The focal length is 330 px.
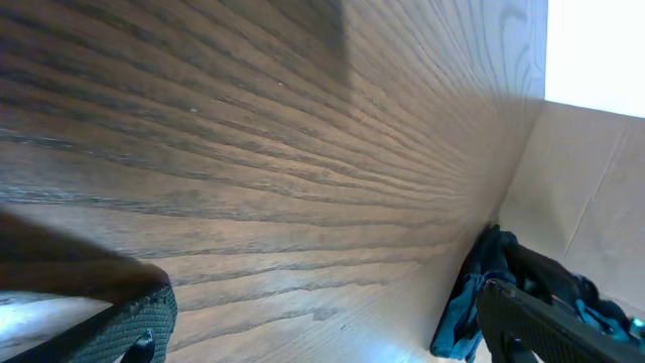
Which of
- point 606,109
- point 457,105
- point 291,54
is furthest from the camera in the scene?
point 606,109

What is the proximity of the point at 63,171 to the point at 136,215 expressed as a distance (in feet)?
0.064

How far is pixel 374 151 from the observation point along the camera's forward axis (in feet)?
0.570

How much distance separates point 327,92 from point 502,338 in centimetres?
9.6

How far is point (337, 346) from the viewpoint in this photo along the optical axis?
23.2cm

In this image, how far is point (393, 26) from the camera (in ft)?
0.479

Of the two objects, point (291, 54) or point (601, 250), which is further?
point (601, 250)

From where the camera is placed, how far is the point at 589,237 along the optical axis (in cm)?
77.9

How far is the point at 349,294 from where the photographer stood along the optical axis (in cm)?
21.5

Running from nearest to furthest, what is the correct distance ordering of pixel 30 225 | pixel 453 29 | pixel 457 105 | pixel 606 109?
1. pixel 30 225
2. pixel 453 29
3. pixel 457 105
4. pixel 606 109

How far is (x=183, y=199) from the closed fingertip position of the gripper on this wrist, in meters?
0.048

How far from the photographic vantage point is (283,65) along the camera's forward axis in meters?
0.103

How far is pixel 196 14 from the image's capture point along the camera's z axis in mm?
76

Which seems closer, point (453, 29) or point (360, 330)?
point (453, 29)

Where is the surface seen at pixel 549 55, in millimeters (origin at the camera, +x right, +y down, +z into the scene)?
(406, -228, 585)

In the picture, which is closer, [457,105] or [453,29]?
[453,29]

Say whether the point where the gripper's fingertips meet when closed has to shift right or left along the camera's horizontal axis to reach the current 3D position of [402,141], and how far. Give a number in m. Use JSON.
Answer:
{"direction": "right", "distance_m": 0.048}

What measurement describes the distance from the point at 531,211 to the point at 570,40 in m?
0.474

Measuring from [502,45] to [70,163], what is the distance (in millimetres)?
355

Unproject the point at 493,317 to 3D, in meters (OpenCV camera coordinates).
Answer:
(0.045, 0.036, 0.087)

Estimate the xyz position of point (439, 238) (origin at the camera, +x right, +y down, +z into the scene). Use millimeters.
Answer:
(135, 66, 383)

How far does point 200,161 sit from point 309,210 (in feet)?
0.205

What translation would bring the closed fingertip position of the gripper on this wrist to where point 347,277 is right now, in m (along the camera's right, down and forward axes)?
(0.015, 0.026, 0.108)

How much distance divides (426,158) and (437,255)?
20.3 cm

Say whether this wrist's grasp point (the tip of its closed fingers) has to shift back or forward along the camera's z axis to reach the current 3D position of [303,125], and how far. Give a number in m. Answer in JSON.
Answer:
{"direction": "forward", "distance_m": 0.025}

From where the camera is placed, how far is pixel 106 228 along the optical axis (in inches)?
3.02

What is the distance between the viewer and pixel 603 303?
604 mm
